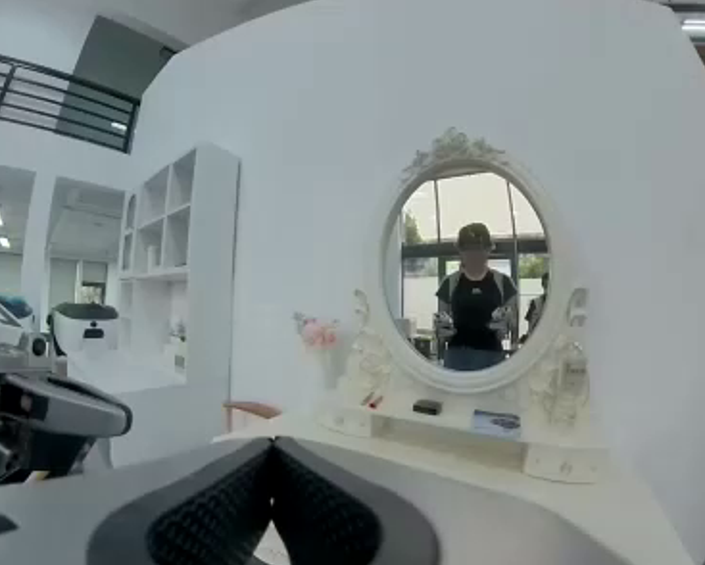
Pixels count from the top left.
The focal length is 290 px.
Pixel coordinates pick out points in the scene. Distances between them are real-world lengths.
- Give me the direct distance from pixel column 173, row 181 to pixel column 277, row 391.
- It's about 1.183 metres.
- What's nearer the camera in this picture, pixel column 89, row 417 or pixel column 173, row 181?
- That would be pixel column 89, row 417.
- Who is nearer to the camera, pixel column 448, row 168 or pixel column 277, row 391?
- It looks like pixel column 448, row 168 is nearer.
